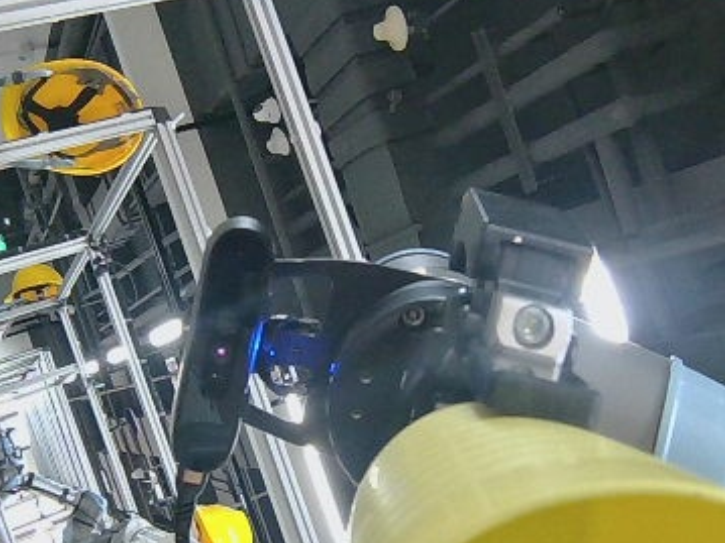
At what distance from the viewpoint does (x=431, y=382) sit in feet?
0.91

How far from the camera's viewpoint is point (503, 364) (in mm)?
248

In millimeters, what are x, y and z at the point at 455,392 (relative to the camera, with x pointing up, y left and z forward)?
(-34, -26, 266)

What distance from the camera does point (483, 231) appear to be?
10.45 inches

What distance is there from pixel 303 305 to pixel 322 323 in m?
0.01

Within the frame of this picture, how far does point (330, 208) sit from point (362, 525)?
1.25 m

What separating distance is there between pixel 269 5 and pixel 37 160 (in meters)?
0.64

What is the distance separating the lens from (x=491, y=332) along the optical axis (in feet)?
0.81

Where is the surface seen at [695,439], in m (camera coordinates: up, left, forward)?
(-0.075, -0.148, 0.424)

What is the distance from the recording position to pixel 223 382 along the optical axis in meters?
0.32

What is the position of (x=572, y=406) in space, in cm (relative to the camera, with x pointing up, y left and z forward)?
(-3.6, -5.6, 25.4)

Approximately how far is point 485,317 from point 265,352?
101 mm

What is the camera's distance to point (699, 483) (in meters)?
0.16

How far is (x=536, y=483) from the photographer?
0.538ft

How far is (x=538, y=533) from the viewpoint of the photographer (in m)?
0.20

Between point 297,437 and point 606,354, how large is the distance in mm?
166

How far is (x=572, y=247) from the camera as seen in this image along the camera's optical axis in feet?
0.87

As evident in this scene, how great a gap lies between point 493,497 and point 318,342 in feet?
0.50
